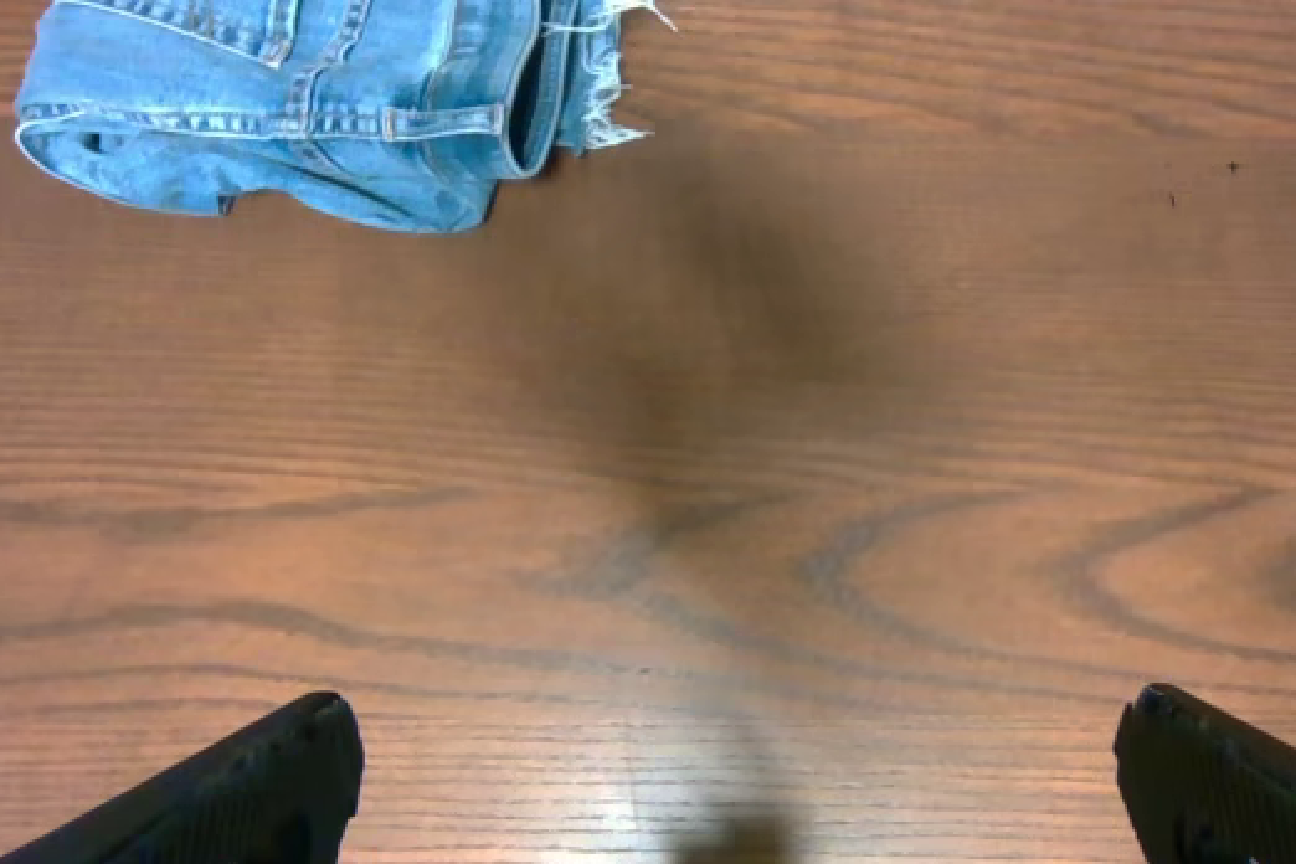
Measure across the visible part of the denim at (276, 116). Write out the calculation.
Real span ≈ 25.6 cm
Edge pixels: (18, 116), (607, 116)
Span in pixels = 607 − 18 = 589 px
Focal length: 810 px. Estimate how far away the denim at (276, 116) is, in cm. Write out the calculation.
Depth = focal length × real span / span in pixels = 810 × 25.6 / 589 = 35.2 cm
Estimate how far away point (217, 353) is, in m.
0.365
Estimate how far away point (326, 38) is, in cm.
34.5
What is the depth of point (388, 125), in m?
0.328
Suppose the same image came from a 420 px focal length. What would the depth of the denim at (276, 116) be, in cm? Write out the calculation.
Depth = focal length × real span / span in pixels = 420 × 25.6 / 589 = 18.3 cm
